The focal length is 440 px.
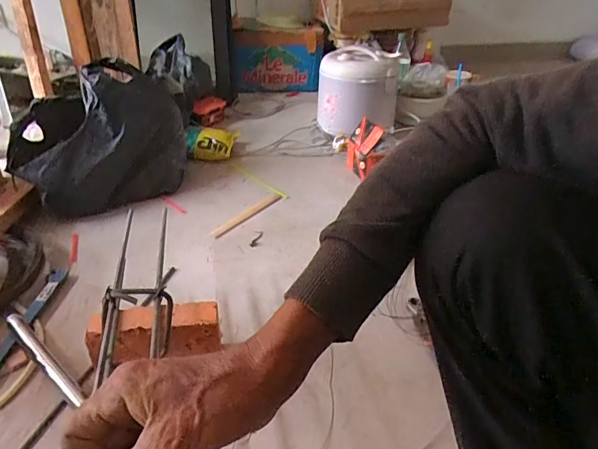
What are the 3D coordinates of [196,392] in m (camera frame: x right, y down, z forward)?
(-0.060, 0.097, 0.257)

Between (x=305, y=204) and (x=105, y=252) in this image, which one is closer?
(x=105, y=252)

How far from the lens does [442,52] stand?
83.21 inches

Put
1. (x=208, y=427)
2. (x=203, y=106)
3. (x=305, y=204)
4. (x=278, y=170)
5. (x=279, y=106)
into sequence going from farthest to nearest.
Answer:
(x=279, y=106) > (x=203, y=106) > (x=278, y=170) > (x=305, y=204) > (x=208, y=427)

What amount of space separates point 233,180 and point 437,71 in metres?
0.91

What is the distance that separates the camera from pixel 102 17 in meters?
1.39

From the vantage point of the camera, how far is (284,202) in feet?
3.63

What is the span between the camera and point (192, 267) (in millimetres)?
907

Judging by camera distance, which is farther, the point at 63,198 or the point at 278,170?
the point at 278,170

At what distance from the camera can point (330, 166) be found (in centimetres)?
130.5

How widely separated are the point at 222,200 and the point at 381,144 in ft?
1.46

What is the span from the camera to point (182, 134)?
3.952 ft

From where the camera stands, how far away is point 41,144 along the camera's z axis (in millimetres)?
1016

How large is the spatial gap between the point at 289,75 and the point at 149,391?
176.9cm

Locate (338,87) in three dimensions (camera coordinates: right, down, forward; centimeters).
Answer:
(12.3, -43.0, 138.3)

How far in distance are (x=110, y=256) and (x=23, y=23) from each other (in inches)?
36.90

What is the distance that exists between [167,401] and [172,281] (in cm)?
64.5

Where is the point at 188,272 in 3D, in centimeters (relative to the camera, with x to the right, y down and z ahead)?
(-22.4, 9.7, 89.7)

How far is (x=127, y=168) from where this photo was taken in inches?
42.49

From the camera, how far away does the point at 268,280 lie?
2.735ft

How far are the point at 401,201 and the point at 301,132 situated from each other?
3.995ft

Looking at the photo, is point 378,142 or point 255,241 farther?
point 378,142

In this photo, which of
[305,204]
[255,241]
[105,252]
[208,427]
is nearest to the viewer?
[208,427]
